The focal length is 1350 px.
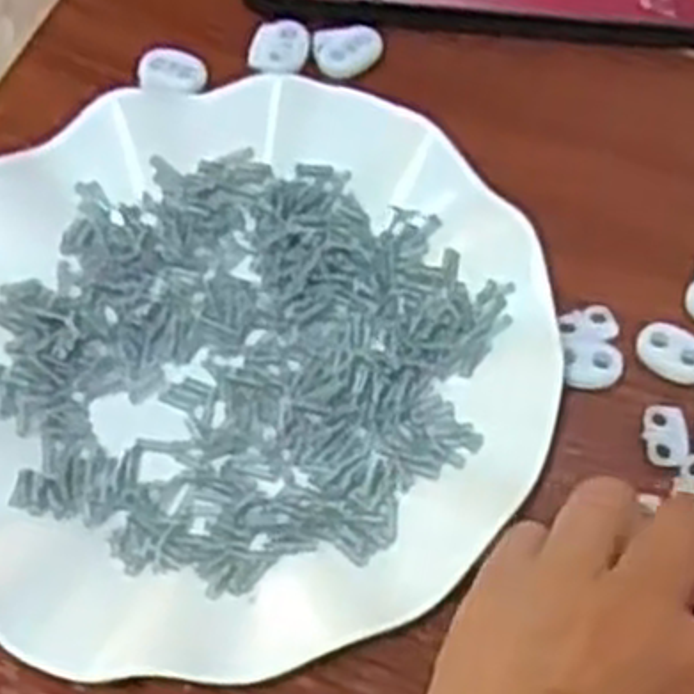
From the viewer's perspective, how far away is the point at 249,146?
424 mm

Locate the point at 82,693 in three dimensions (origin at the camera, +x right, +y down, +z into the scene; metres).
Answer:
(-0.071, 0.093, 0.364)

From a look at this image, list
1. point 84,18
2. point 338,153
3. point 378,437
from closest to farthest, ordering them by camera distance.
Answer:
point 378,437
point 338,153
point 84,18

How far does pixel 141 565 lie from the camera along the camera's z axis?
1.191ft

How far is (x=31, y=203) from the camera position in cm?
41.6

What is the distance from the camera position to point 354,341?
397 mm

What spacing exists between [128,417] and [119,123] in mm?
96

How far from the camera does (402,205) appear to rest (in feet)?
1.35

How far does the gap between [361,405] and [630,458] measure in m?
0.08

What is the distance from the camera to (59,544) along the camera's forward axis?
36.5 centimetres

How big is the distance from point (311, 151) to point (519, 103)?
7.4cm

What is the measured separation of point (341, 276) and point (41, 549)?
4.62 inches

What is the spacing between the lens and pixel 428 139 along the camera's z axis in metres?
0.42

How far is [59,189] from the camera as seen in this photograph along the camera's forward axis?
41.9 centimetres

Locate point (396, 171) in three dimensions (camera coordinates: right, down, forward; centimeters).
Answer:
(1.5, -5.3, 41.6)

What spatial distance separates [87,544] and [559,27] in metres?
0.23

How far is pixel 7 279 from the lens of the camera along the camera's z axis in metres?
0.41

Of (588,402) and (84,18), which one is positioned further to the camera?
(84,18)

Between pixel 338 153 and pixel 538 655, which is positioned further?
pixel 338 153

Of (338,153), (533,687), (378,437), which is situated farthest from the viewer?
(338,153)

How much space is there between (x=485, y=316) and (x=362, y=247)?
0.149ft

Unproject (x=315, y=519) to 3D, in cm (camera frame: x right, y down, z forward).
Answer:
(-0.9, 4.7, 36.9)
